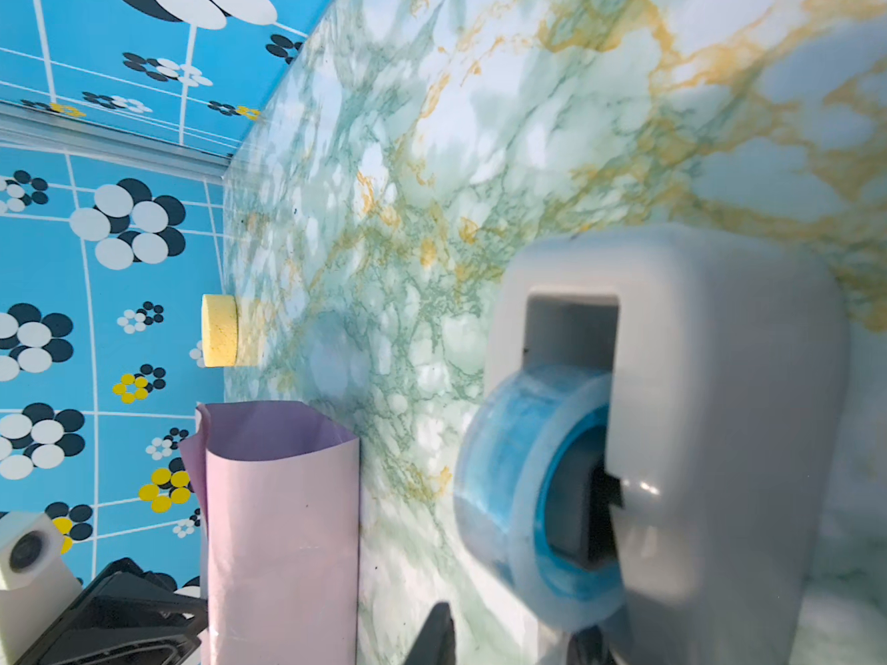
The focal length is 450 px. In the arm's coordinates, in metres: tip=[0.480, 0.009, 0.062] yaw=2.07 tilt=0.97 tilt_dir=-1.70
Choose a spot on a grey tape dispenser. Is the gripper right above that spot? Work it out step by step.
Grey tape dispenser: at (731, 466)
Spot straight below the gripper: (636, 563)
Error right in the picture ~ 0.043 m
Error up in the picture ~ 0.035 m
Picture right, in the arm's axes = (cos(yaw), sin(yaw)) = (cos(2.07), sin(2.07)) = (-0.479, 0.878)
Picture up, in the arm's axes = (-sin(yaw), cos(yaw)) = (-0.878, -0.479)
Move = error right * picture right + error up * picture up = 0.043 * (-0.479, 0.878) + 0.035 * (-0.878, -0.479) = (-0.051, 0.021) m
Target = tip + move = (0.480, 0.009) + (-0.051, 0.021) = (0.429, 0.030) m
Distance to move = sqrt((-0.051)**2 + 0.021**2) = 0.055 m
Lined up (within 0.02 m)? 0.055 >= 0.02, so no
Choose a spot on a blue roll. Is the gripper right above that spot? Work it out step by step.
Blue roll: at (516, 480)
Spot straight below the gripper: (636, 563)
Error right in the picture ~ 0.019 m, after correcting for the viewing angle (in raw pixels, the point is left of the landing spot)
Error up in the picture ~ 0.033 m
Picture right, in the arm's axes = (cos(yaw), sin(yaw)) = (cos(2.07), sin(2.07)) = (-0.479, 0.878)
Picture up, in the arm's axes = (-sin(yaw), cos(yaw)) = (-0.878, -0.479)
Move = error right * picture right + error up * picture up = 0.019 * (-0.479, 0.878) + 0.033 * (-0.878, -0.479) = (-0.038, 0.001) m
Target = tip + move = (0.480, 0.009) + (-0.038, 0.001) = (0.442, 0.010) m
Distance to move = sqrt((-0.038)**2 + 0.001**2) = 0.038 m
Lined up (within 0.02 m)? 0.038 >= 0.02, so no
